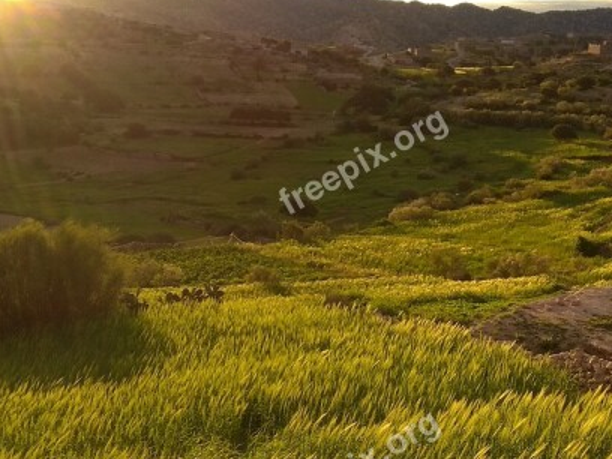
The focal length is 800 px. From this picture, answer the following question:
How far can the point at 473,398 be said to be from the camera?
28.9ft

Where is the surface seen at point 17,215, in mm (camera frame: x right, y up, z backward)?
(-16706, 861, -48700)

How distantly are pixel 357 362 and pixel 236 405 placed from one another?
2.15m

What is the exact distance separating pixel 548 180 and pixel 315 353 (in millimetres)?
45215

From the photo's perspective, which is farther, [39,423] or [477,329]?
[477,329]

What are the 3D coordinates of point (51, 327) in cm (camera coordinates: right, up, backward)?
(-406, -158, -1345)

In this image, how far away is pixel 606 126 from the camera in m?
72.3

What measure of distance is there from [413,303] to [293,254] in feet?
51.2

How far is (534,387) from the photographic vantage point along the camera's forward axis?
9.65 m

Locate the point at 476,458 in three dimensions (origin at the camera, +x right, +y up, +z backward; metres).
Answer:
(1.27, -1.71, -5.88)

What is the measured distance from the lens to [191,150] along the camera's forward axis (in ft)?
241

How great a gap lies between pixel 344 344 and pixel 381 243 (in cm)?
2535

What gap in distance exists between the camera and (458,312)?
648 inches

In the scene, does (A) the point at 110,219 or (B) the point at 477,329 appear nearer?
(B) the point at 477,329

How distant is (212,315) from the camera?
1353 cm

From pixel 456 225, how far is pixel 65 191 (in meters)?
29.5

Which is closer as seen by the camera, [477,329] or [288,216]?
[477,329]

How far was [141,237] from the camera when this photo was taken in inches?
1704

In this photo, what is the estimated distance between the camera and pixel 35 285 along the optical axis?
13620 mm

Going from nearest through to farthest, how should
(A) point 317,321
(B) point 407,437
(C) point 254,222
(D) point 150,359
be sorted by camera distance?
1. (B) point 407,437
2. (D) point 150,359
3. (A) point 317,321
4. (C) point 254,222

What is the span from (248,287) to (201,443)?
15558 millimetres

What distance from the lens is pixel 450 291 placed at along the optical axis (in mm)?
18729

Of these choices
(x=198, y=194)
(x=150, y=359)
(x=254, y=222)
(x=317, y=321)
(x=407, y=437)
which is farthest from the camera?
(x=198, y=194)
